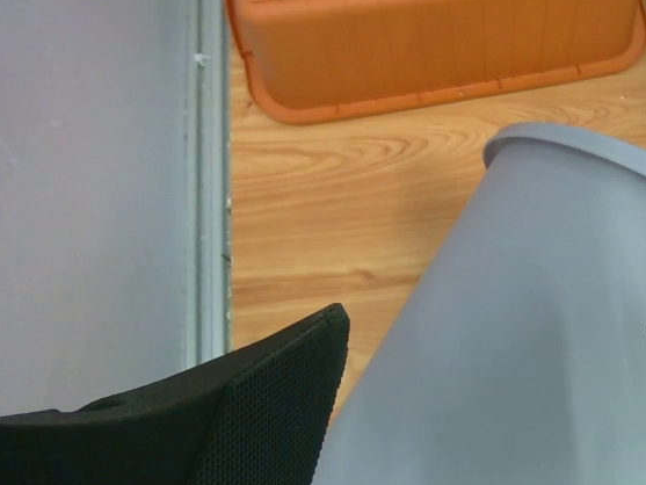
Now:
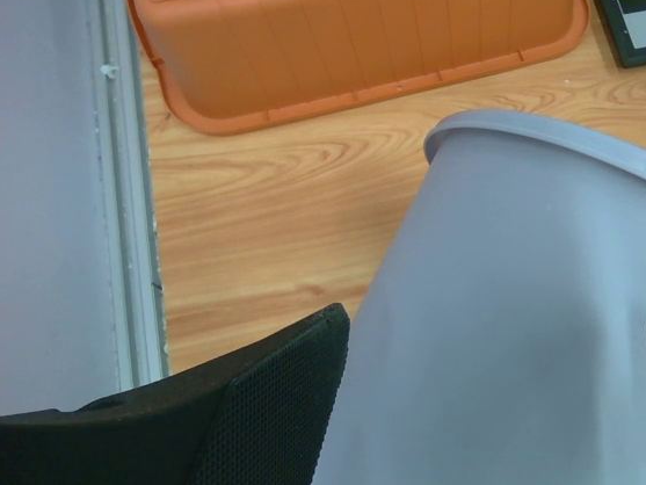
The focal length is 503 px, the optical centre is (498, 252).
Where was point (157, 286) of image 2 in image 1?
[226, 257]
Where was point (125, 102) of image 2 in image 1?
[212, 88]
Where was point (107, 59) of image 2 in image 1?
[200, 49]
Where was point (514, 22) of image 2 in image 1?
[575, 38]
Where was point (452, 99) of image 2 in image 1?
[510, 106]
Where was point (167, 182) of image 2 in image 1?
[243, 164]
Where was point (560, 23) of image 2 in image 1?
[620, 41]
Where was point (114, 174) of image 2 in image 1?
[196, 153]
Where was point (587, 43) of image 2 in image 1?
[644, 62]
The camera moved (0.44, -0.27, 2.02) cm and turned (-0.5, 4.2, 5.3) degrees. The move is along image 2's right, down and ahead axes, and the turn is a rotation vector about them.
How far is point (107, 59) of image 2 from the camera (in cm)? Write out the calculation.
Match in image 1: (200, 49)
Lens distortion: too large to triangulate
Depth by eye ≈ 47.2 cm
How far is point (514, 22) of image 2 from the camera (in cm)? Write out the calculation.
Match in image 1: (575, 38)
Lens distortion: small
Without the rotation = (575, 38) rotated by (0.5, -4.2, -5.3) degrees = (518, 30)
Shift in y = 30 − 22 = 8 px, too small to triangulate
Depth by eye ≈ 41.8 cm
